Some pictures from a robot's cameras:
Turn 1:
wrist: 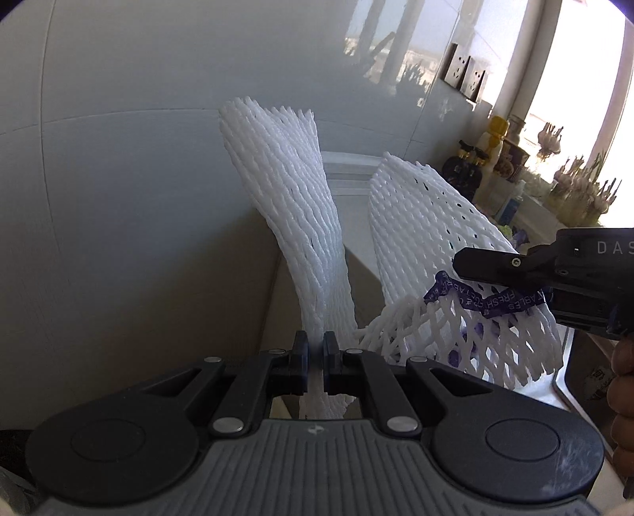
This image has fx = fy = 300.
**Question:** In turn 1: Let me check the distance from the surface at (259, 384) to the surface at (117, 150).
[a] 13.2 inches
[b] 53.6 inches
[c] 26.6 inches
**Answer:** a

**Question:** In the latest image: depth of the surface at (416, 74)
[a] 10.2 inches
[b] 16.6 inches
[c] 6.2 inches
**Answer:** b

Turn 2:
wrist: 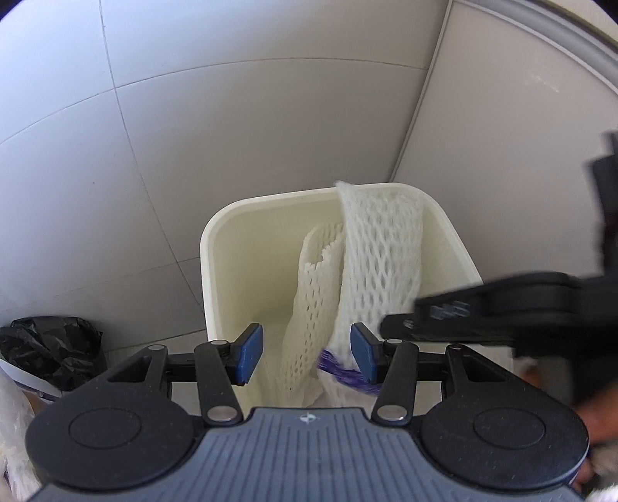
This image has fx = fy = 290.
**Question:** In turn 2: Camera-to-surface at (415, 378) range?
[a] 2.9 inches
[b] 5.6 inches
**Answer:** a

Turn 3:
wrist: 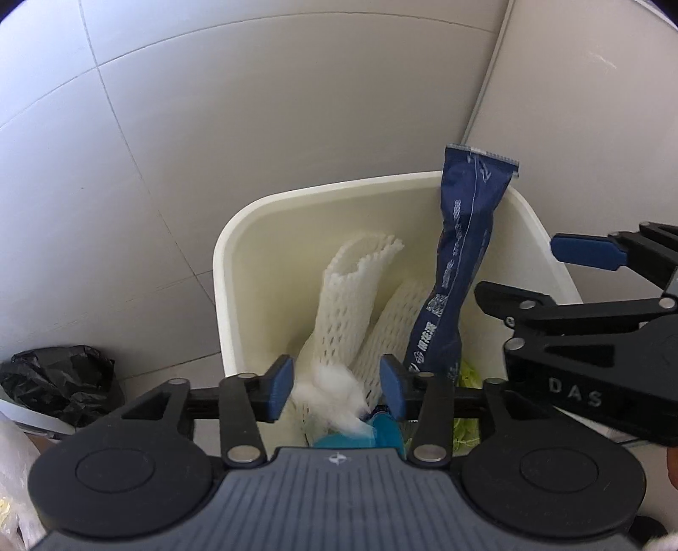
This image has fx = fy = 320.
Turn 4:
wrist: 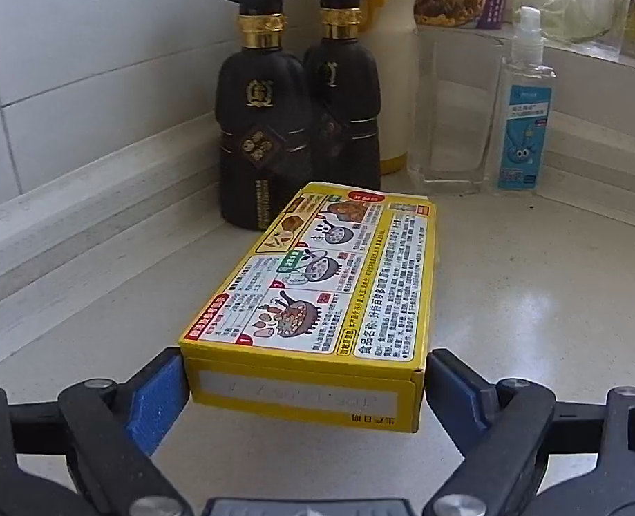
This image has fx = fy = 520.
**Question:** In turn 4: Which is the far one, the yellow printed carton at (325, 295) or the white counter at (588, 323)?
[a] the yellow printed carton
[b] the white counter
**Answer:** b

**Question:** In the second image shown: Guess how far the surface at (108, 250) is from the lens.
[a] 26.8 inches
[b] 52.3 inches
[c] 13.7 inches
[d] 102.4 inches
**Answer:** c

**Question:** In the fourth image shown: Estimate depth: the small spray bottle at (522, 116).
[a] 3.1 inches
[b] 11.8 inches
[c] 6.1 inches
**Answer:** b

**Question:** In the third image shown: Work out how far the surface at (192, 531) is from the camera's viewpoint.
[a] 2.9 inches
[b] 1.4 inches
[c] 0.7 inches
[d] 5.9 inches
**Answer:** b

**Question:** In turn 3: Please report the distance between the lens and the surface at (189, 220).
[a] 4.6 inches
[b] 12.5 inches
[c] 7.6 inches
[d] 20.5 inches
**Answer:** b

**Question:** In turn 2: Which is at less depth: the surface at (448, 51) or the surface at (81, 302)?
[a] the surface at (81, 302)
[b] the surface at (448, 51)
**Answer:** b

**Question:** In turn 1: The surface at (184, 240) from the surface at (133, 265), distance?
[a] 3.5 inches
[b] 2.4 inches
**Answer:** a

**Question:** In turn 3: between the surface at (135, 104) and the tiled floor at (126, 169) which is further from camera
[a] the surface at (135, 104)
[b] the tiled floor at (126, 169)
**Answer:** b

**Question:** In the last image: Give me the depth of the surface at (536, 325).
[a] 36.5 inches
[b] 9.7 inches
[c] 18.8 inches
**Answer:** b

